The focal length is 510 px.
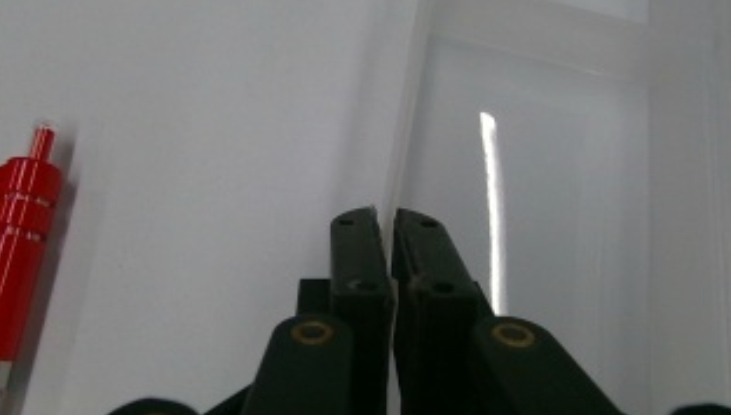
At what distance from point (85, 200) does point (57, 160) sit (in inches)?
0.51

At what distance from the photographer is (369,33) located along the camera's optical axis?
0.14m

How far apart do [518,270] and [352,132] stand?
53 mm

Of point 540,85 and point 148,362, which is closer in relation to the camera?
point 148,362

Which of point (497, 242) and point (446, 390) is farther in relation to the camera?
point (497, 242)

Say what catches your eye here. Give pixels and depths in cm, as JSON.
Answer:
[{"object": "case", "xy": [540, 202], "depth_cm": 13.1}]

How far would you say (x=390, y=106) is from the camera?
135mm

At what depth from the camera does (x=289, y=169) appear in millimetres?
126

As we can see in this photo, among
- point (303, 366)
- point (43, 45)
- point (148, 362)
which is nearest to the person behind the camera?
point (303, 366)

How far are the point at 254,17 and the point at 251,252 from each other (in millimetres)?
66

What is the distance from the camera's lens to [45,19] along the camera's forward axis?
131 millimetres

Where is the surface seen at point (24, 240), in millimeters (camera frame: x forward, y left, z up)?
(104, 73, -7)

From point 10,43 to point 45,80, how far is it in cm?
1.5

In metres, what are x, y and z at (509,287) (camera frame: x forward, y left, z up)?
(0.123, -0.034, -0.019)

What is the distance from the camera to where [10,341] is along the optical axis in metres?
0.10

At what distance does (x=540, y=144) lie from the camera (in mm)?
136

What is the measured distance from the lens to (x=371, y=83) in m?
0.14

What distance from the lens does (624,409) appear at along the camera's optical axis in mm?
113
